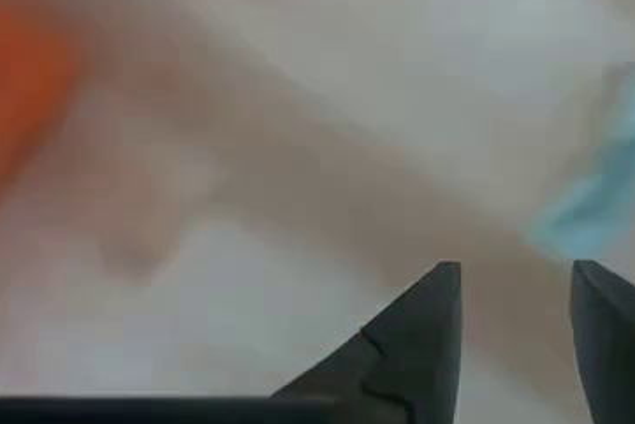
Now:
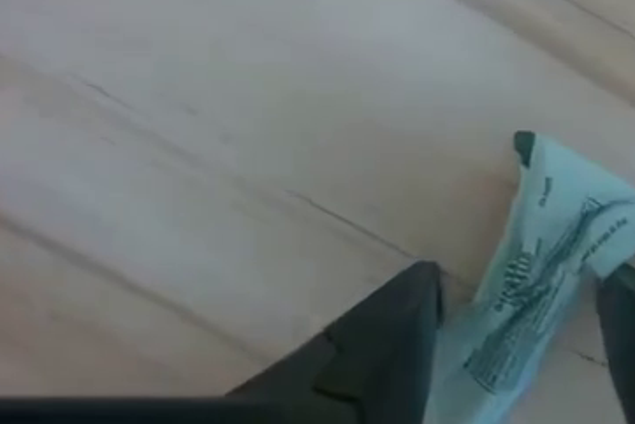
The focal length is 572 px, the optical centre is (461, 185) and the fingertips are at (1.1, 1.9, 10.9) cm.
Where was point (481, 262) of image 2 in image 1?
[586, 147]
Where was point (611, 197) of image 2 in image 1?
out of view
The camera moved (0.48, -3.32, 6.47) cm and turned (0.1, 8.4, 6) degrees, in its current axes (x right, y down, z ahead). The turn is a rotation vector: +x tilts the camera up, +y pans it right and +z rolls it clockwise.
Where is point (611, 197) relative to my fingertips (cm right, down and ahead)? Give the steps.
Same point in image 1: out of view, so can't triangulate
Depth: about 10.3 cm
Right of the camera = (x - centre x) * depth / focal length = (611 - 461) * 10.3 / 572 = 2.7 cm
Down from the camera = (y - centre y) * depth / focal length = (197 - 185) * 10.3 / 572 = 0.2 cm
Offset = (right, down, depth) - fingertips = (2.7, 0.2, 10.3) - (1.1, 1.9, 10.9) = (1.6, -1.7, -0.6) cm
Is that point where the fingertips would close? maybe
